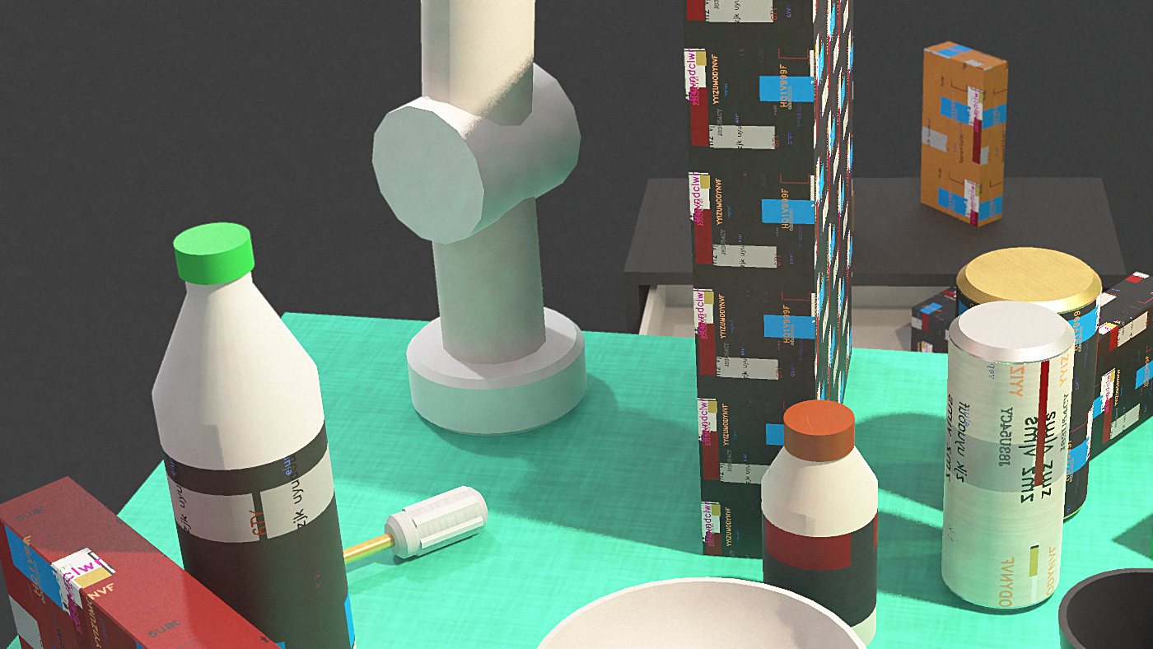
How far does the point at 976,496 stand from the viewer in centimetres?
83.7

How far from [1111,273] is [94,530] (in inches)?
58.99

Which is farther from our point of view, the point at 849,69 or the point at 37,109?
the point at 37,109

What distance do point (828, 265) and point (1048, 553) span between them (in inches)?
6.57

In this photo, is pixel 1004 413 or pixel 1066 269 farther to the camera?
pixel 1066 269

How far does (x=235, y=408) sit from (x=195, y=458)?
0.095ft

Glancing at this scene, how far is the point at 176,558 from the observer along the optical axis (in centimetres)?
94.2

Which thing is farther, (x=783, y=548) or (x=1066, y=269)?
(x=1066, y=269)

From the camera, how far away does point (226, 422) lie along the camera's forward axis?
2.481ft

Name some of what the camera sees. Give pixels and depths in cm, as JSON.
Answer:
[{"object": "can", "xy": [1005, 453], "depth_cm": 82.1}]

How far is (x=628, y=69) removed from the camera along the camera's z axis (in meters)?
4.183

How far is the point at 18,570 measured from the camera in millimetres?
823

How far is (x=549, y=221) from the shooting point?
11.449ft

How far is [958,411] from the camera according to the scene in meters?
0.829

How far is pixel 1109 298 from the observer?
38.37 inches

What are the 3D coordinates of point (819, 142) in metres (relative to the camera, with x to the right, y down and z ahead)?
(0.106, -0.080, 0.834)

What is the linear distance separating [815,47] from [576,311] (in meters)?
2.365

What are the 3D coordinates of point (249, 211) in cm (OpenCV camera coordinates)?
(-61.7, -21.4, 361.5)
